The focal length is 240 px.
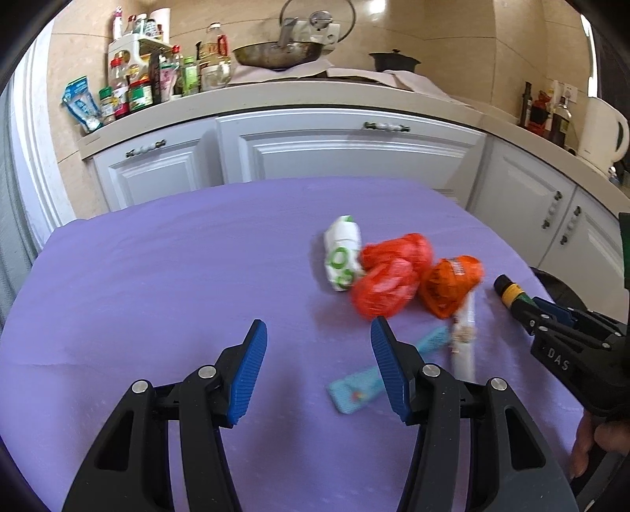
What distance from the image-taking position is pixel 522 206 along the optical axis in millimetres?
514

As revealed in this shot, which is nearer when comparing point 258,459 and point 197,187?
point 258,459

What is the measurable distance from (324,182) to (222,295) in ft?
0.807

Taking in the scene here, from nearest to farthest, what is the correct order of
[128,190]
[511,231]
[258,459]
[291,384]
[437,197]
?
[258,459] → [291,384] → [437,197] → [128,190] → [511,231]

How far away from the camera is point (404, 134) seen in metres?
0.526

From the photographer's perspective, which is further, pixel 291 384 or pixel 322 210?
pixel 322 210

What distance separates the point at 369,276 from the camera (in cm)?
16.2

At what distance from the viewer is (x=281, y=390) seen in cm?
13.7

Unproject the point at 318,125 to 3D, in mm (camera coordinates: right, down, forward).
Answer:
(1, -309, 475)

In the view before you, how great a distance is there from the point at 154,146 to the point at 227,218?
372 millimetres

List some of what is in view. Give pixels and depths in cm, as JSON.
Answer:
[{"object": "white-and-green wrapper", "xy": [341, 258], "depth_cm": 20.0}]

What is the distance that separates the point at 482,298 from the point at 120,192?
791 mm

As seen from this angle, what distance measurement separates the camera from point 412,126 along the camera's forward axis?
1.678 ft

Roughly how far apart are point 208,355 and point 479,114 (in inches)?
35.05

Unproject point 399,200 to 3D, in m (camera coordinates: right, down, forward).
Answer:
(0.117, -0.093, 0.329)

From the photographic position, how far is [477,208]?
2.330 feet

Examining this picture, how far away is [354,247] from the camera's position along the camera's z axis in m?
0.206

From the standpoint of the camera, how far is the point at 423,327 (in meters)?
0.172
